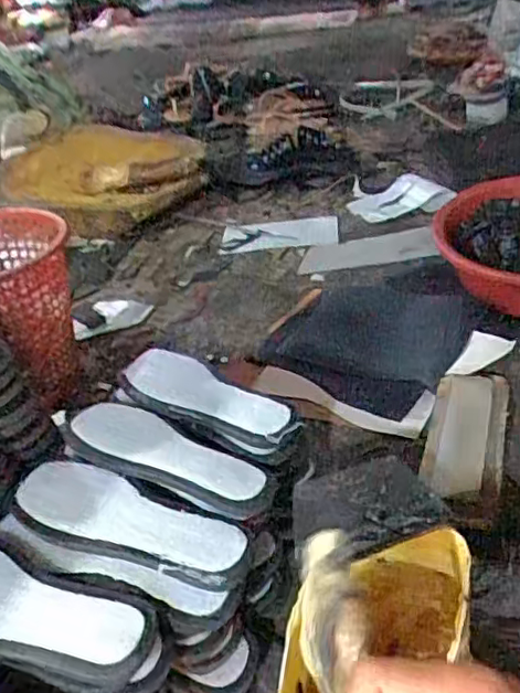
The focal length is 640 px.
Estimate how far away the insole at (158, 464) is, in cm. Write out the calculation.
Edges: (71, 418), (271, 499)
Real span ≈ 21.2 cm
Span in pixels = √((271 - 71)² + (499 - 418)²) = 216 px
Distance = focal length · real span / span in pixels = 640 · 21.2 / 216 = 62.8 cm
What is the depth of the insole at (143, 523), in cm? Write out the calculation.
Edges: (17, 486), (247, 564)
Real span ≈ 21.5 cm
Span in pixels = √((247 - 17)² + (564 - 486)²) = 243 px
Distance = focal length · real span / span in pixels = 640 · 21.5 / 243 = 56.6 cm
